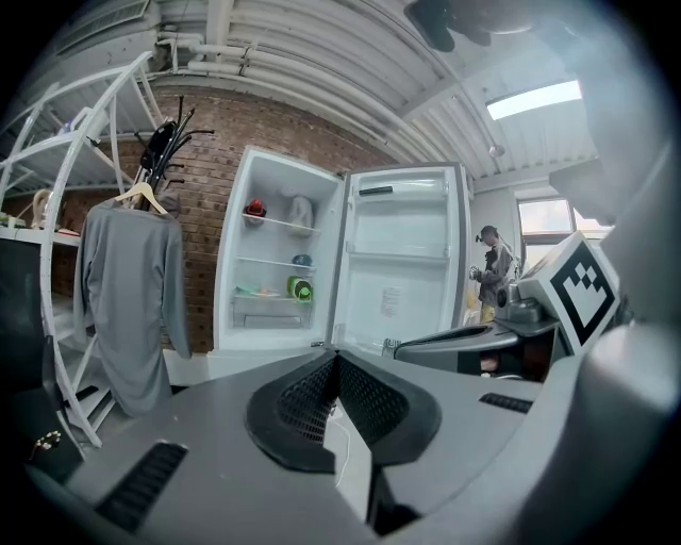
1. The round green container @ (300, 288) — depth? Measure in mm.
793 mm
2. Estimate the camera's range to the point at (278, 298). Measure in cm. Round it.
72 cm
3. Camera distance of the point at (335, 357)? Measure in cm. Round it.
10 cm
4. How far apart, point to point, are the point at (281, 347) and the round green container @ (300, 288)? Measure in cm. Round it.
29 cm
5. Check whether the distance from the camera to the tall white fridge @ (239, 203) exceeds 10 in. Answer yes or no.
Yes
